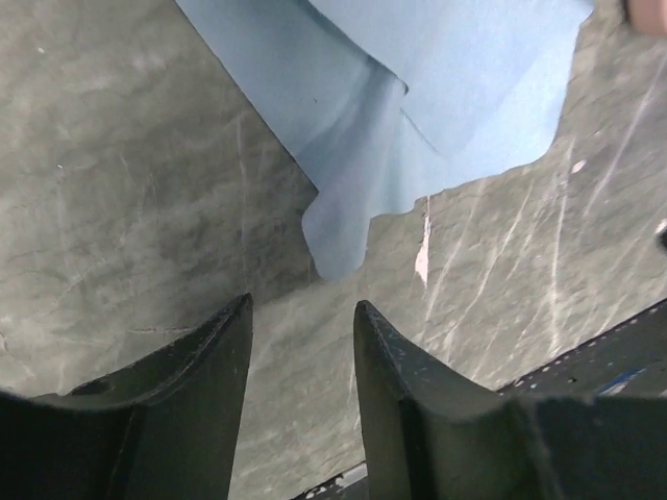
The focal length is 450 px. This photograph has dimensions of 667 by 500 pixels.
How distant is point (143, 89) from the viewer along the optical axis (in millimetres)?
111

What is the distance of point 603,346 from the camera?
12.14 inches

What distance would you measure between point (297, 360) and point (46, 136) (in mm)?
117

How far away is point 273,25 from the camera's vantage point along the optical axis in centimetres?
11.8

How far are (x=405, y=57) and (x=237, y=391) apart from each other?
11.0 centimetres

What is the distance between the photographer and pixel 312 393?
193 mm

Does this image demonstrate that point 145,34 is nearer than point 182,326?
Yes

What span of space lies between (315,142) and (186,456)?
0.316 feet

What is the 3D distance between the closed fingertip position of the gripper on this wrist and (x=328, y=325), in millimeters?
33

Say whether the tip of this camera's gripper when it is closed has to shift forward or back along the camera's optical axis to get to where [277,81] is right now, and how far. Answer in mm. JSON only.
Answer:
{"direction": "back", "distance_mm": 24}

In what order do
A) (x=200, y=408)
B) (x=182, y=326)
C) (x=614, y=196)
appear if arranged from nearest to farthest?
(x=200, y=408), (x=182, y=326), (x=614, y=196)

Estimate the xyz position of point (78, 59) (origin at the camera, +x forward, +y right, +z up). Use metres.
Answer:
(0.102, -0.059, 0.044)

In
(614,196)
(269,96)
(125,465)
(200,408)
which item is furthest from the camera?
(614,196)

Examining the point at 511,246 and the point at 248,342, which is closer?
the point at 248,342

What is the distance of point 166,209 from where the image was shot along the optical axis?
0.13 m

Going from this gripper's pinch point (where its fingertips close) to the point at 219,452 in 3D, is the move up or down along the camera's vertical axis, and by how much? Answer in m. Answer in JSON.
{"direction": "down", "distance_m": 0.026}

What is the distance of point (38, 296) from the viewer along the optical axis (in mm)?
121

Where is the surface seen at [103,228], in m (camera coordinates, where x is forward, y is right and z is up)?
(0.121, -0.063, 0.006)

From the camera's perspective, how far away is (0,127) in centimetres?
10.0

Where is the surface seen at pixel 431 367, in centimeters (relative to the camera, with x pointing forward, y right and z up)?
(9.0, 2.0, -2.3)

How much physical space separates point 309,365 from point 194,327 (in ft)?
0.18

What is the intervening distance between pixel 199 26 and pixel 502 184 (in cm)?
13.3

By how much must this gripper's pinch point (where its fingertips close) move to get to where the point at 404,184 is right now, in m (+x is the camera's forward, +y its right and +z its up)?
(0.015, 0.036, 0.042)

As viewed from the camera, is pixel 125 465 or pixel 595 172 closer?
pixel 125 465

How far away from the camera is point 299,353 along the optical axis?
0.18 m

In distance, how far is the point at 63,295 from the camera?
124 millimetres

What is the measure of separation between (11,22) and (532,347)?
0.896 ft
